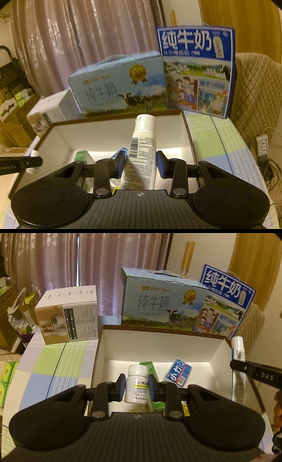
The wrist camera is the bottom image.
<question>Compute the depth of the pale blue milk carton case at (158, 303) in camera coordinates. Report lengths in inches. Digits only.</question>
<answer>14</answer>
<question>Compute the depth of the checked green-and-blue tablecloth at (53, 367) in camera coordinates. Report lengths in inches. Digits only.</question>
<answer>12</answer>
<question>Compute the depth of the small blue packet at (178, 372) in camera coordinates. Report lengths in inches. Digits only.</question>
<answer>12</answer>
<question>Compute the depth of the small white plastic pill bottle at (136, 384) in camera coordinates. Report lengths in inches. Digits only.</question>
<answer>5</answer>
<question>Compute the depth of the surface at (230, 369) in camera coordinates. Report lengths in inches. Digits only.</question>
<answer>12</answer>
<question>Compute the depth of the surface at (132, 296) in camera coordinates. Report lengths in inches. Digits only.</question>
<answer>13</answer>
